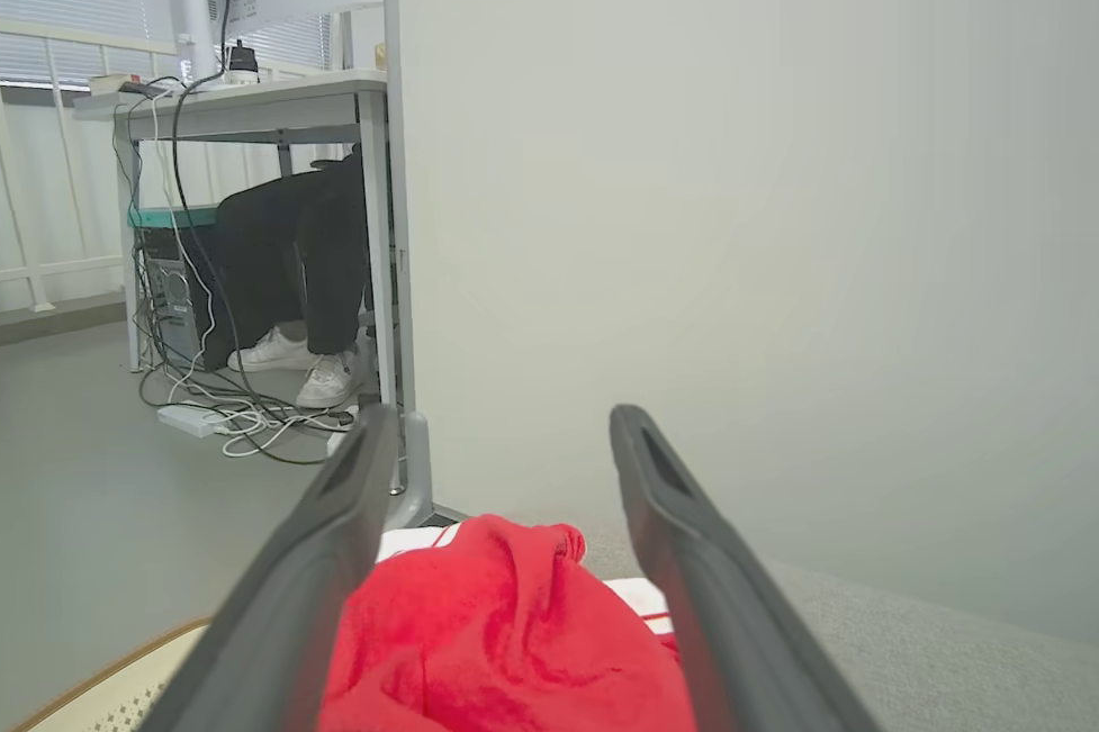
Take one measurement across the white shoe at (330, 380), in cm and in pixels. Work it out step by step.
Physical span ≈ 15.3 cm
Opposite edges: (303, 384), (360, 376)
Span in pixels = sqrt((360 - 303)^2 + (384 - 376)^2) = 58 px
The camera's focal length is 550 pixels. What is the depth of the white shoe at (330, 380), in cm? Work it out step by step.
Distance from the camera = focal length * physical span / span in pixels = 550 * 15.3 / 58 = 145.1 cm
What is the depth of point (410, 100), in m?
0.737
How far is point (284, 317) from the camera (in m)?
1.713
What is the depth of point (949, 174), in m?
0.482
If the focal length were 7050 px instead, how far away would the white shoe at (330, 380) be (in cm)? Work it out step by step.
Distance from the camera = focal length * physical span / span in pixels = 7050 * 15.3 / 58 = 1859.7 cm
